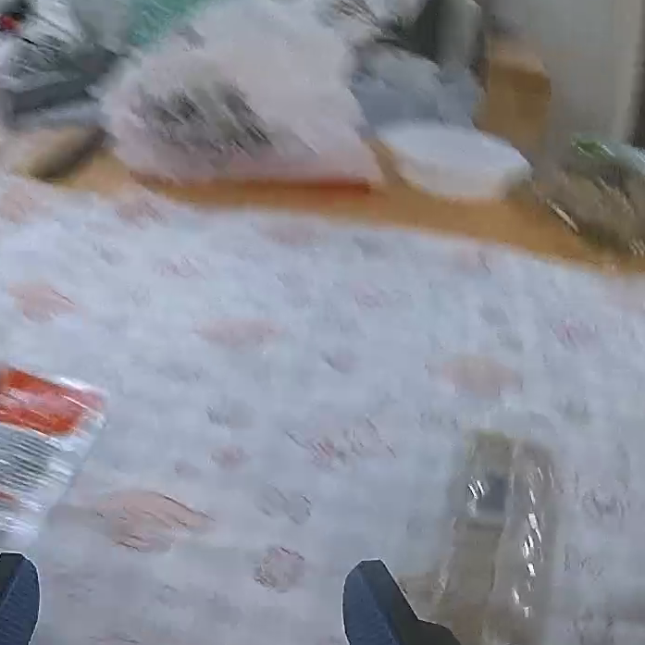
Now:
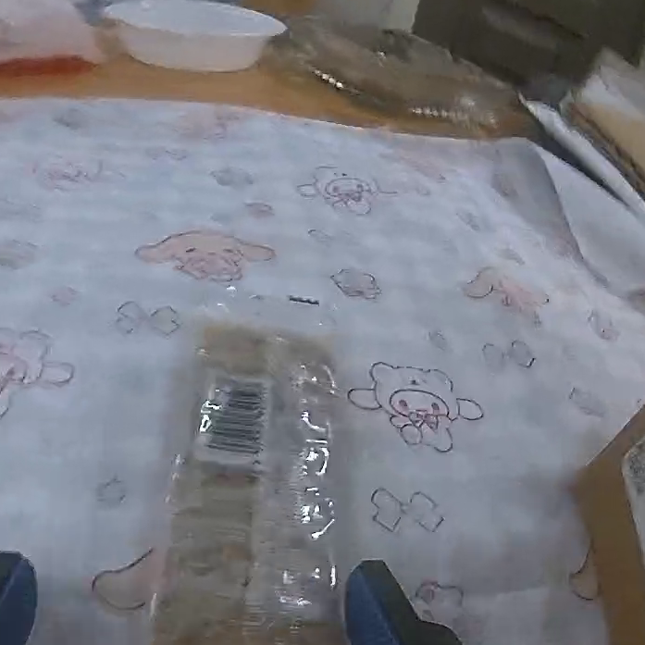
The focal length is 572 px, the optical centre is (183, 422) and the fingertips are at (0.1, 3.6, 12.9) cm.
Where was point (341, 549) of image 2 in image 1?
[544, 582]
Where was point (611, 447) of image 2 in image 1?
out of view
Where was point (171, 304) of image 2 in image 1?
[452, 412]
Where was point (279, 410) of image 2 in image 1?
[517, 491]
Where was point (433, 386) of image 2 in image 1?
[614, 486]
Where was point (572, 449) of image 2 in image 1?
out of view
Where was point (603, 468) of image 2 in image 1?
out of view
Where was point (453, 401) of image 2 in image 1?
[626, 498]
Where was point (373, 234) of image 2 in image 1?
[589, 368]
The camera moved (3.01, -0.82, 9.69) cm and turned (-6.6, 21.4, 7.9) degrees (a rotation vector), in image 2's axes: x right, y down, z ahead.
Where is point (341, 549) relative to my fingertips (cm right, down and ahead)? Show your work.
In image 1: (544, 582)
Lens distortion: too large to triangulate
Depth ≈ 13.9 cm
Right of the camera ≈ 4.0 cm
Down from the camera ≈ 3.2 cm
From the fingertips = (right, down, depth) - fingertips = (4.0, 3.2, 13.9) - (0.1, 3.6, 12.9) = (3.9, -0.4, 1.0) cm
Would closing now pinch that exact spot? maybe
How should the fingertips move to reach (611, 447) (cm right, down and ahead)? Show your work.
In image 1: out of view, so can't triangulate
Depth ≈ 13.7 cm
Right of the camera ≈ 12.9 cm
Down from the camera ≈ 0.8 cm
From the fingertips = (right, down, depth) - fingertips = (12.9, 0.8, 13.7) - (0.1, 3.6, 12.9) = (12.8, -2.8, 0.8) cm
Would closing now pinch that exact spot? no
